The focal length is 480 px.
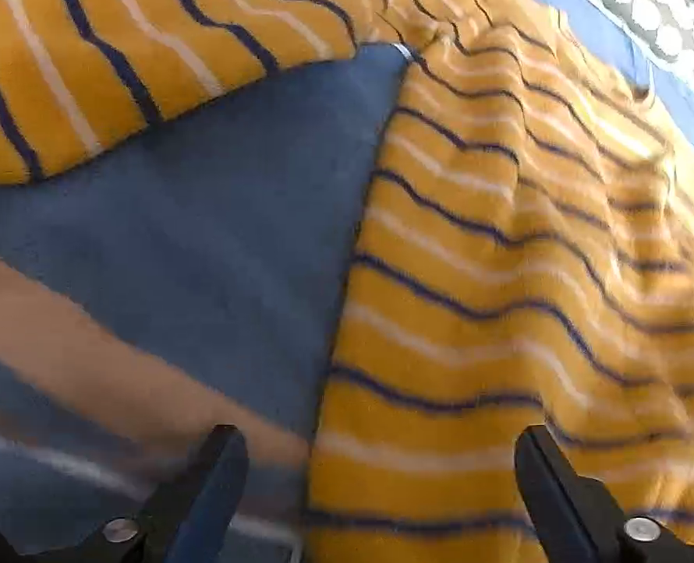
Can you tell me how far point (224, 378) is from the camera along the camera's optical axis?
4.73 inches

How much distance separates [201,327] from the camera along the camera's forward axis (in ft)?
0.402

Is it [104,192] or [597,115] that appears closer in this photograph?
[104,192]

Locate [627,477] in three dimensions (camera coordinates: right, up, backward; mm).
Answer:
(106, -75, -149)

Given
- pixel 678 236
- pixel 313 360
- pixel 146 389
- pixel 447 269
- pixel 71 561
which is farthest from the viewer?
pixel 678 236

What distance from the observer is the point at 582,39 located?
35.7 cm

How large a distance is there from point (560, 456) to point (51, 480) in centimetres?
11.3

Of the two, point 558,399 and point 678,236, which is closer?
point 558,399

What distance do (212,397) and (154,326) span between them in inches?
0.93

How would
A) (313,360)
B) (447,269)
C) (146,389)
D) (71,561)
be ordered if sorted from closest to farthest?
(71,561) → (146,389) → (313,360) → (447,269)

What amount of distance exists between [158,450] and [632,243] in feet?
0.818

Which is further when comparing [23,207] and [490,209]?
[490,209]

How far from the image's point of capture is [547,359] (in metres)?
0.148

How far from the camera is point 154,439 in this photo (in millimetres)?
104

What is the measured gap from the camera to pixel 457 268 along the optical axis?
161 mm

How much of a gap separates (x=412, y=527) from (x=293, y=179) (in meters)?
0.111

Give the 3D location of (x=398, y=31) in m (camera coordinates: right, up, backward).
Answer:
(0.023, 0.121, -0.207)

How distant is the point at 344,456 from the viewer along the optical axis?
0.121 meters

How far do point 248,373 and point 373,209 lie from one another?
0.229ft

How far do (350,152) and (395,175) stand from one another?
18 mm

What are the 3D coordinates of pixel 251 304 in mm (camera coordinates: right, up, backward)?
(-27, -6, -132)

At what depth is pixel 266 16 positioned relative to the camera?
158mm

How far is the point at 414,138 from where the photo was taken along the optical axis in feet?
0.590
